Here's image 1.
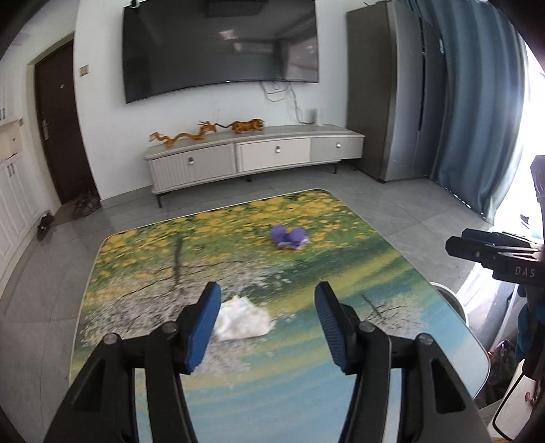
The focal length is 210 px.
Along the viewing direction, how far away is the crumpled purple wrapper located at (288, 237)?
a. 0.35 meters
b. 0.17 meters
a. 0.35 meters
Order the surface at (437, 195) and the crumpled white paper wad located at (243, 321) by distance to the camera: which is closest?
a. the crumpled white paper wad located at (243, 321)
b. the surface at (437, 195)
a. the crumpled white paper wad located at (243, 321)
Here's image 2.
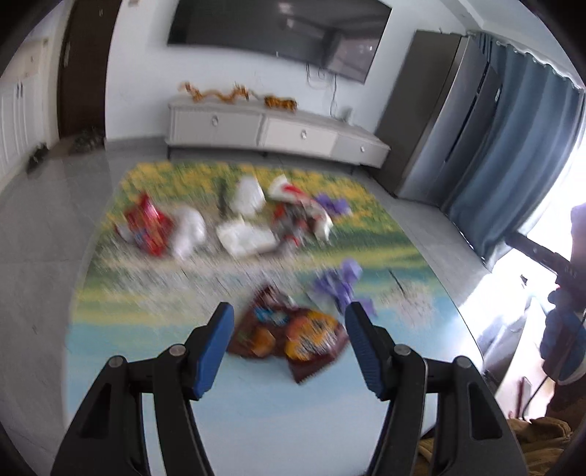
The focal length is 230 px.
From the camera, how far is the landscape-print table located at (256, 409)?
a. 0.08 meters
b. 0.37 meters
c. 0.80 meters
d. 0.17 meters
d. 0.17 meters
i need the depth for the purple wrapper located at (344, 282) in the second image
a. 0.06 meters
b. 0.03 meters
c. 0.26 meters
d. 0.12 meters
c. 0.26 meters
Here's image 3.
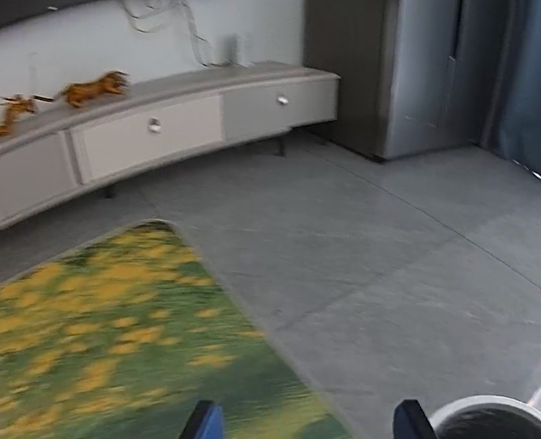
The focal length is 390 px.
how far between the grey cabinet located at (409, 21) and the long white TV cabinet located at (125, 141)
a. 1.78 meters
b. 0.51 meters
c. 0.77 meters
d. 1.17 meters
d. 1.17 meters
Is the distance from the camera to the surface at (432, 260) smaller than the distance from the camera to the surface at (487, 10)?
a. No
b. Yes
b. Yes
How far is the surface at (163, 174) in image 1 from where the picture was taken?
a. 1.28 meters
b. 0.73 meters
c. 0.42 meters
a. 1.28 meters
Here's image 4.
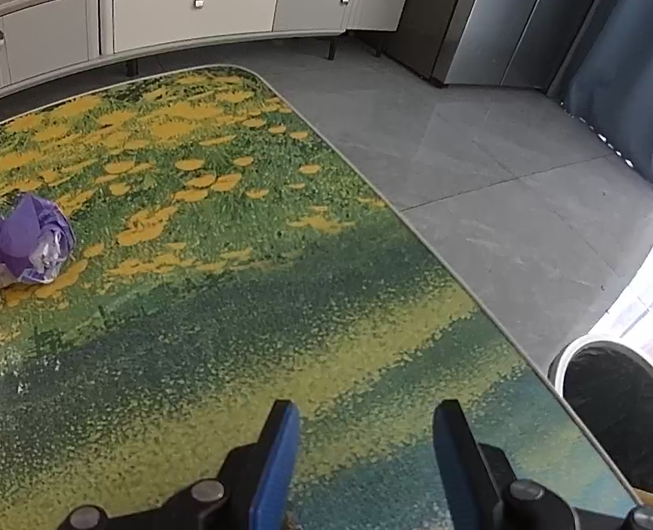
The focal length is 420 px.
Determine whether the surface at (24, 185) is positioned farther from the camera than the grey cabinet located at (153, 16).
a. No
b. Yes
a. No
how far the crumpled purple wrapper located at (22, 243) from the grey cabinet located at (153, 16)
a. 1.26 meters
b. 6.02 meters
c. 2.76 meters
a. 1.26 meters
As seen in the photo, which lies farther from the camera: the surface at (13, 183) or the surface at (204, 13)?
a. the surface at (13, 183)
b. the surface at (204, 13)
b. the surface at (204, 13)
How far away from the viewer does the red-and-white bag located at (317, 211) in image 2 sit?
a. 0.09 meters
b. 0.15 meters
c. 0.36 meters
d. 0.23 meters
c. 0.36 meters
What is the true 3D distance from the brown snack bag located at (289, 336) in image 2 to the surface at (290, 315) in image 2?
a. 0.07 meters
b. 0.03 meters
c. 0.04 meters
b. 0.03 meters
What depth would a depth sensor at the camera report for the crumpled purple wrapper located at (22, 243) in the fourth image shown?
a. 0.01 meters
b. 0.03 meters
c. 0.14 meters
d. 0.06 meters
c. 0.14 meters
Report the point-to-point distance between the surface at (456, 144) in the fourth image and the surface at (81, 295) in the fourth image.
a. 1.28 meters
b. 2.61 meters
a. 1.28 meters
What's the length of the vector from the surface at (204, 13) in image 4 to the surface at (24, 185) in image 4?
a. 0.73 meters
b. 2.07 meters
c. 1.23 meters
c. 1.23 meters
